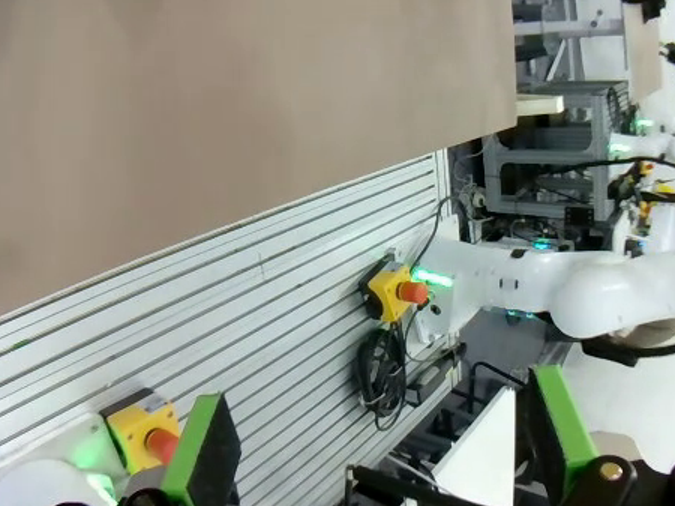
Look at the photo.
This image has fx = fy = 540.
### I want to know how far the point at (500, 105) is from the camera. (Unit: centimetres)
The point at (500, 105) sits about 97.9 cm away.

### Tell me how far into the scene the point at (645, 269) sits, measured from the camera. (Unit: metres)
Looks like 0.775 m.

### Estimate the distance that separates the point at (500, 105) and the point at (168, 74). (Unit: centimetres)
roughly 70.9 cm

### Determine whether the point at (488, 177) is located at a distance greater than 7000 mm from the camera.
no

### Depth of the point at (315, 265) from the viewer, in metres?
It's about 0.843 m away.

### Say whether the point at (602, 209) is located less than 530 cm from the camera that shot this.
yes

